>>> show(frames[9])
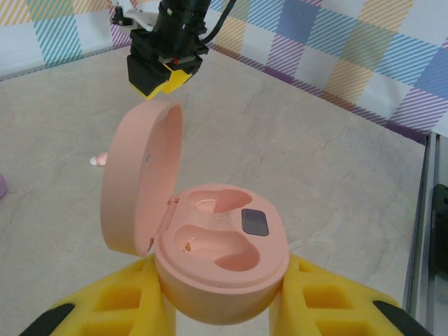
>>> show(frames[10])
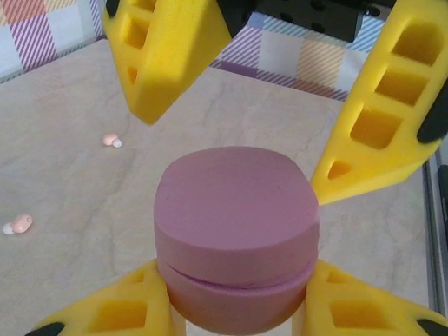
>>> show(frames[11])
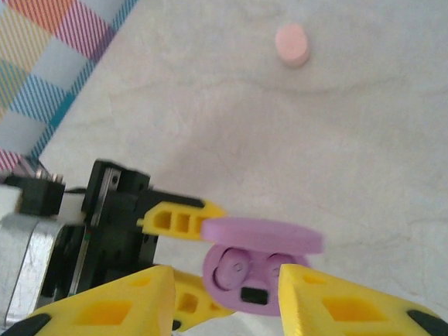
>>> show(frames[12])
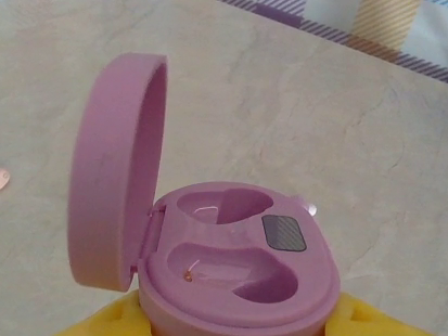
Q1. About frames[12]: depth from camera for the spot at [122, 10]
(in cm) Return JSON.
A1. {"value_cm": 64.1}

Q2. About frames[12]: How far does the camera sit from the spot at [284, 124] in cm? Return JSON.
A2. {"value_cm": 48.5}

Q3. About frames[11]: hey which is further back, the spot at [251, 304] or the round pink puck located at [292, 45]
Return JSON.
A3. {"value": "round pink puck located at [292, 45]"}

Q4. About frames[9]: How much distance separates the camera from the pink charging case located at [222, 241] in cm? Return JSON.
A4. {"value_cm": 8.2}

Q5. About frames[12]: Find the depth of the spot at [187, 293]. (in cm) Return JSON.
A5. {"value_cm": 7.1}

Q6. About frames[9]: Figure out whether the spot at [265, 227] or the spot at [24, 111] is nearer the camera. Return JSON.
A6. {"value": "spot at [265, 227]"}

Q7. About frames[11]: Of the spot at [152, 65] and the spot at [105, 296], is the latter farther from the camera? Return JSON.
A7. {"value": false}

